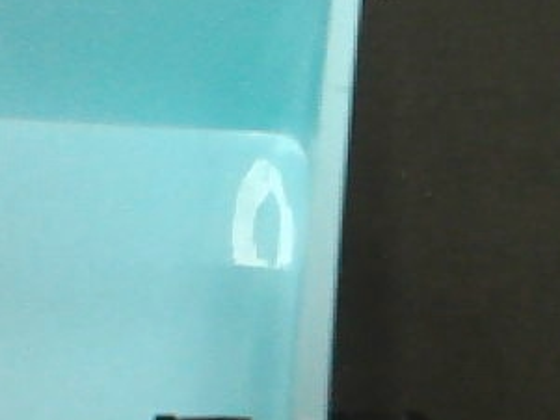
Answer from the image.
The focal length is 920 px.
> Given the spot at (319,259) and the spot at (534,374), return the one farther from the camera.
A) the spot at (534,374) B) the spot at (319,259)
A)
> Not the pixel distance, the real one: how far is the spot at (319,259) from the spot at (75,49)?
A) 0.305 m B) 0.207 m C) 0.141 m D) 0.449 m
C)
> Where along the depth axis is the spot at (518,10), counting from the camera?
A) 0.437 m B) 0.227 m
A)
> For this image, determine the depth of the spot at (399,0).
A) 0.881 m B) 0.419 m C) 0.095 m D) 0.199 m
B)
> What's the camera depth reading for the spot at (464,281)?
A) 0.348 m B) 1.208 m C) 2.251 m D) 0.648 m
A)
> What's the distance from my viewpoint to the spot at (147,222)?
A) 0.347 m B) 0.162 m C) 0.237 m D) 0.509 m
C)
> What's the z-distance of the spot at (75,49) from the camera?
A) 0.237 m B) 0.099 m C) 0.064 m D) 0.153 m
A)
